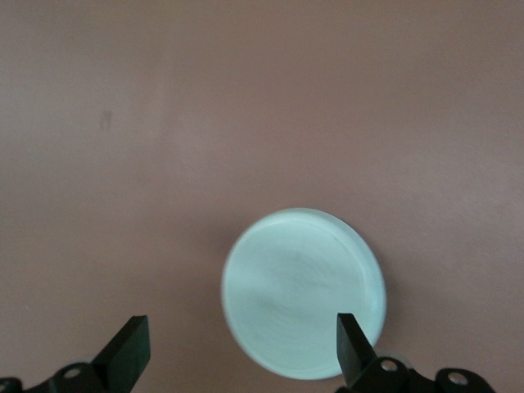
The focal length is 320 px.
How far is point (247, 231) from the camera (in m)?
0.36
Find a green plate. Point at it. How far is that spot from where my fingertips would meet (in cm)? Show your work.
Where the fingertips would meet: at (244, 320), depth ≈ 16.4 cm
Green plate: at (303, 292), depth ≈ 34.2 cm
Forward = object depth - fingertip depth = 34.2 - 16.4 = 17.8 cm
Right of the fingertips ≈ 5.2 cm
Down from the fingertips ≈ 3.8 cm
Total distance = √(forward² + right² + down²) = √(17.8² + 5.2² + 3.8²) = 18.9 cm
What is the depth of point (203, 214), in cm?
40.3
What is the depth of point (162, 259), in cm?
41.9
